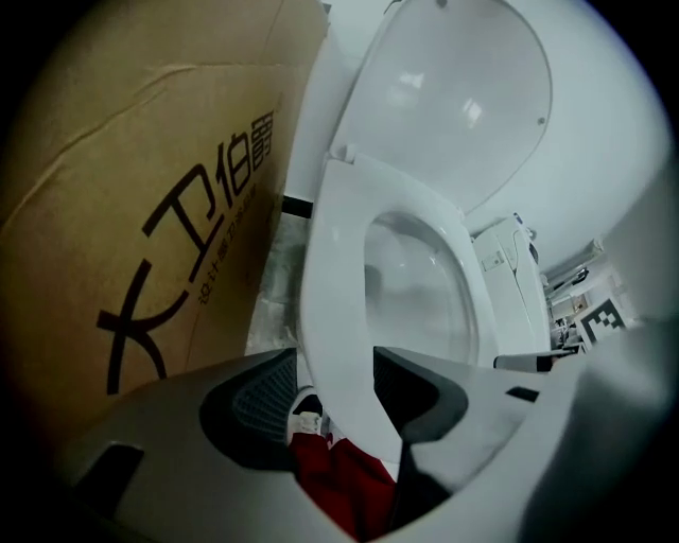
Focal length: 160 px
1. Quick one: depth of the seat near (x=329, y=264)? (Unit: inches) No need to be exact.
6
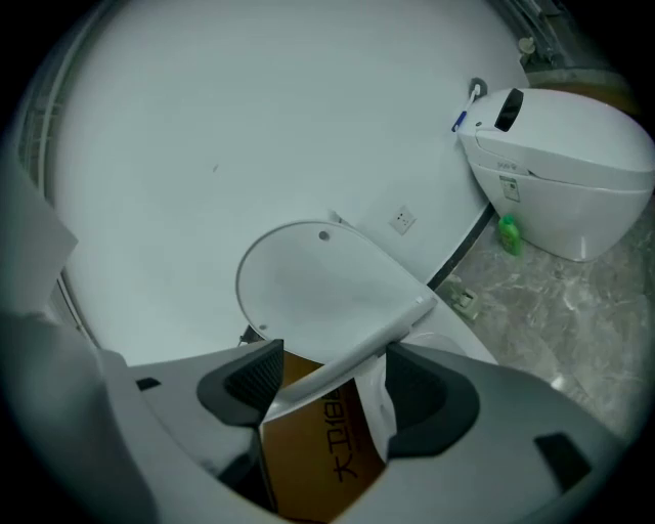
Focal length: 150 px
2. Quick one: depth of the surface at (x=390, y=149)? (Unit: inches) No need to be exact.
16
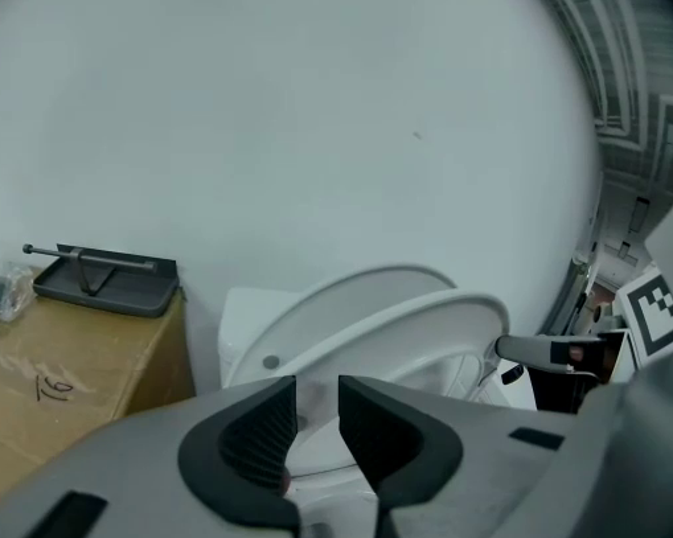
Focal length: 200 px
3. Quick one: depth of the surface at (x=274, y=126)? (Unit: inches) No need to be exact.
11
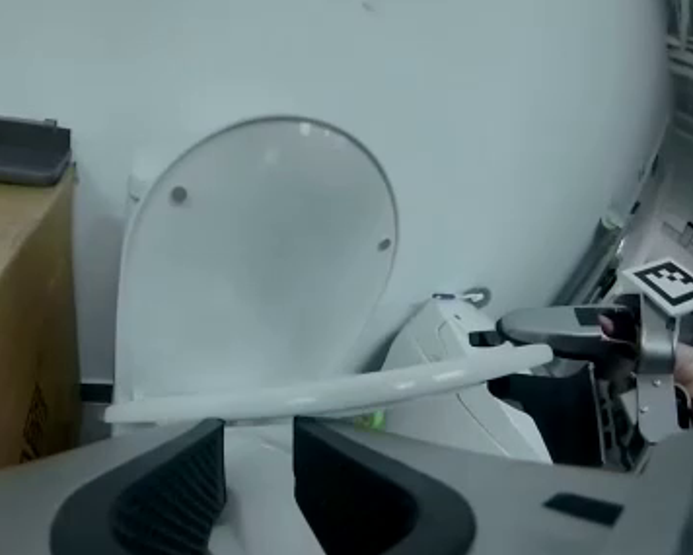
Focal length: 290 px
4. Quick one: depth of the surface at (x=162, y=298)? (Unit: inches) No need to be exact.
11
